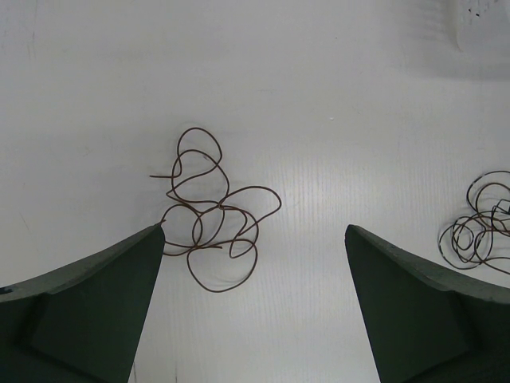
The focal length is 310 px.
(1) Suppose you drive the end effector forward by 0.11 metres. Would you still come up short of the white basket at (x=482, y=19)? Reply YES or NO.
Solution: YES.
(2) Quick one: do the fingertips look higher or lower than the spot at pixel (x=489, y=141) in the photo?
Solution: Lower.
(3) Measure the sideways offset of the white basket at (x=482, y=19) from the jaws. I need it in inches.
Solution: 9.4 inches right.
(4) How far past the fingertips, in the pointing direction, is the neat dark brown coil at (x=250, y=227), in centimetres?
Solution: 9.5 centimetres.
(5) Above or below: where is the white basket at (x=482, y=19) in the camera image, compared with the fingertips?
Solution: Above.
